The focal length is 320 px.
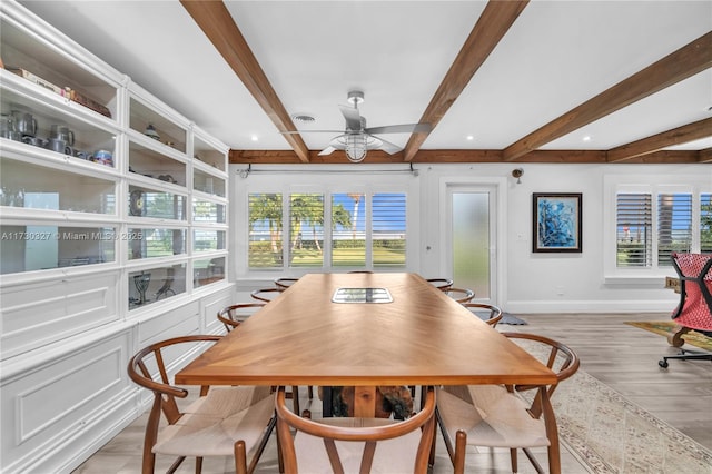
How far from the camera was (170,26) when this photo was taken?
6.29 feet

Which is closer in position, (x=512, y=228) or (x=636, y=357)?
(x=636, y=357)

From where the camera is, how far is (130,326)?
2.18 meters

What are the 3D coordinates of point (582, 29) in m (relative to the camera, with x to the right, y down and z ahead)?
(1.41, -1.29, 1.98)

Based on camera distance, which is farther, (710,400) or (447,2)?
(710,400)

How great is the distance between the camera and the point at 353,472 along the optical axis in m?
1.02

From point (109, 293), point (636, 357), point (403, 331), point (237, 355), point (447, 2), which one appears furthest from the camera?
point (636, 357)

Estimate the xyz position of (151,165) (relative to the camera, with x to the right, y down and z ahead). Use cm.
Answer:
(-173, -61, 270)

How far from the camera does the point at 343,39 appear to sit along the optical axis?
2.07 meters

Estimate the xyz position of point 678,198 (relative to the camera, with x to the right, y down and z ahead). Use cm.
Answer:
(512, -61, 505)

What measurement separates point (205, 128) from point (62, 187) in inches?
89.9

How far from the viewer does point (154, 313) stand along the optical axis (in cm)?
249

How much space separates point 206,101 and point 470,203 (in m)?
3.91

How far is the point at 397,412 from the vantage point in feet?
5.71

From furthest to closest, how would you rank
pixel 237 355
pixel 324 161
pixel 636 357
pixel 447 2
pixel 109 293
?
pixel 324 161, pixel 636 357, pixel 109 293, pixel 447 2, pixel 237 355

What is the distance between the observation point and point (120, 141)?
2.17m

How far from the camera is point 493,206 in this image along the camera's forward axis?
5043 mm

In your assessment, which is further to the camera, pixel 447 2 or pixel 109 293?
pixel 109 293

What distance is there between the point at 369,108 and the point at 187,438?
2981 mm

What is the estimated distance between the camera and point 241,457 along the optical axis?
3.63 ft

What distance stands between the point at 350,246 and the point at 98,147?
3.39 metres

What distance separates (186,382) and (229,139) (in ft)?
13.0

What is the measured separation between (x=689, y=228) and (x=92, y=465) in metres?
7.61
